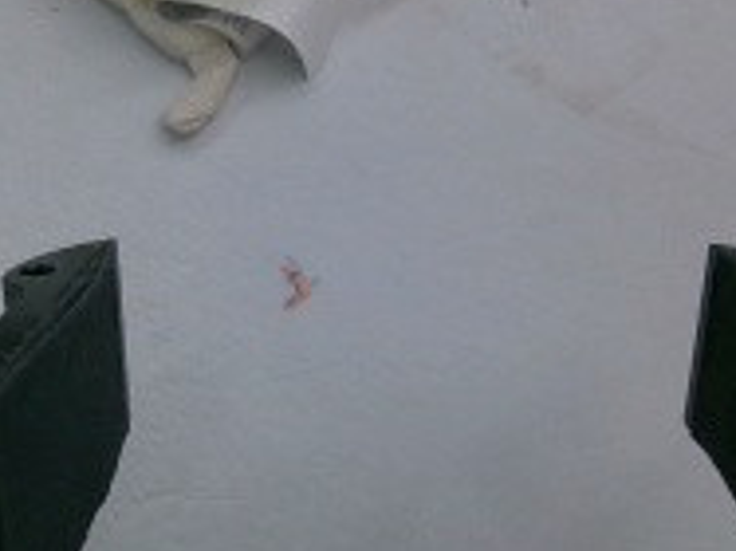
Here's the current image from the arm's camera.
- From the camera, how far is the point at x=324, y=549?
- It's 14.4 cm away.
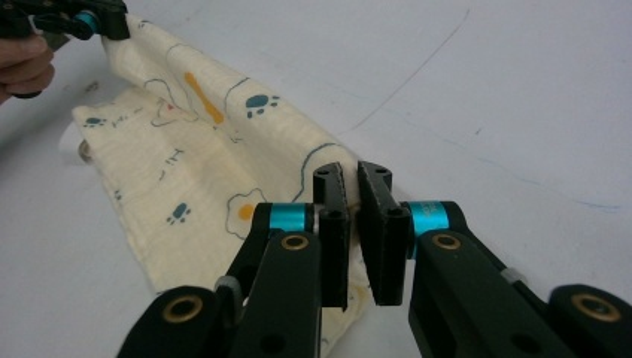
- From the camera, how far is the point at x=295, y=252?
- It's 6.5 cm away.
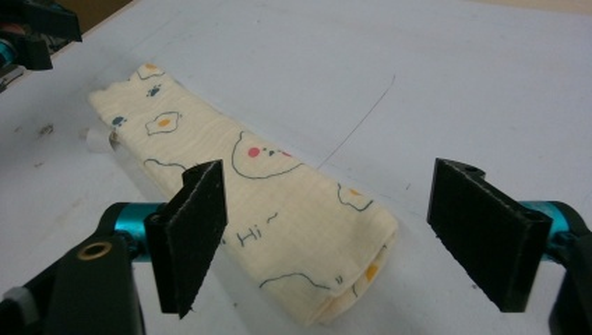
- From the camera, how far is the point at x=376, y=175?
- It's 18.9 cm away.
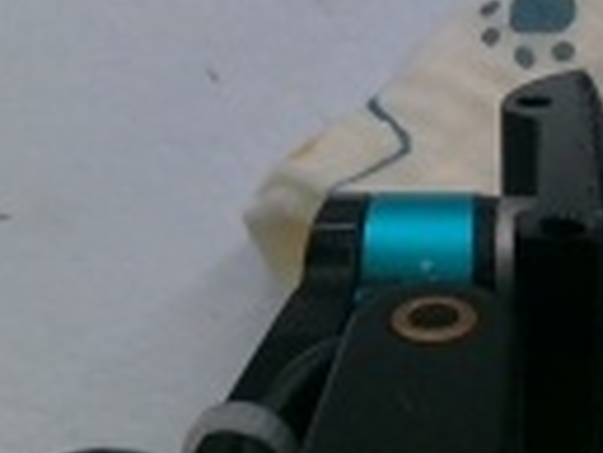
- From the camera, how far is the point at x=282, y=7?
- It's 18.3 cm away.
